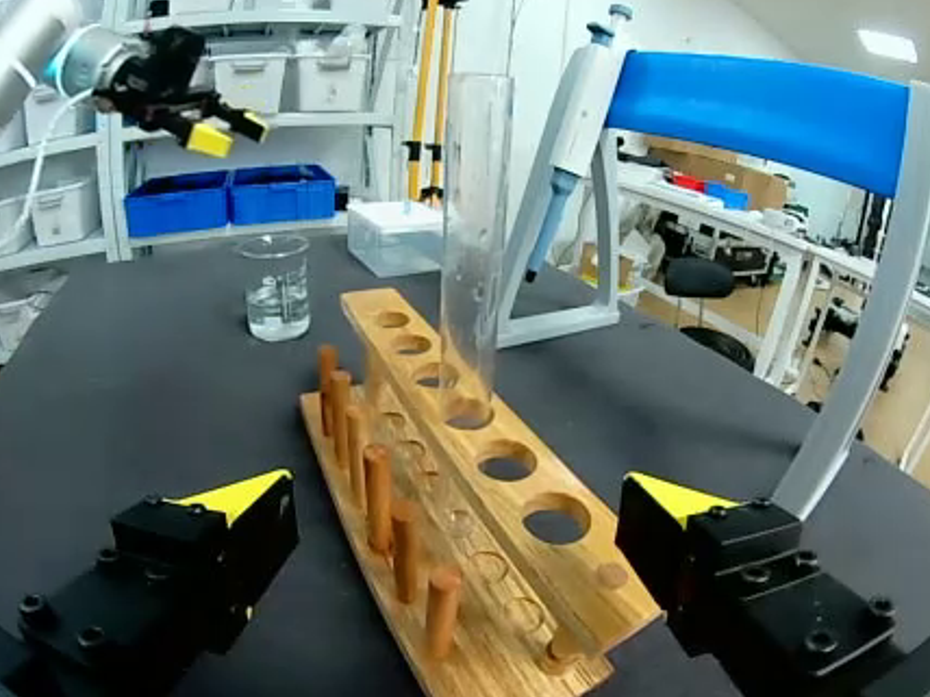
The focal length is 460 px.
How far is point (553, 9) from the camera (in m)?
2.375
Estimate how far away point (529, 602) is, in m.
0.170
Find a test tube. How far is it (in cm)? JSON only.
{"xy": [479, 105], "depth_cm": 13.1}
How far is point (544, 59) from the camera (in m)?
2.496
